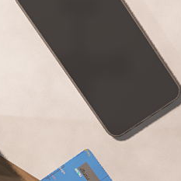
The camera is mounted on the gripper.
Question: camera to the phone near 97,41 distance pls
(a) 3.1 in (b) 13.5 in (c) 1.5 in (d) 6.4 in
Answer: (b)

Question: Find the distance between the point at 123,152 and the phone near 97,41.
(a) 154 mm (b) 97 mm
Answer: (b)

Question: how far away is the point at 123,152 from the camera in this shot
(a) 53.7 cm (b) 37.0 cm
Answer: (b)

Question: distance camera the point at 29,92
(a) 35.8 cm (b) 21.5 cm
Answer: (a)

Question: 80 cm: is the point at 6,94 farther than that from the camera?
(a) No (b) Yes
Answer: (a)

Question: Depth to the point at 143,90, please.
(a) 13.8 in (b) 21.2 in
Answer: (a)

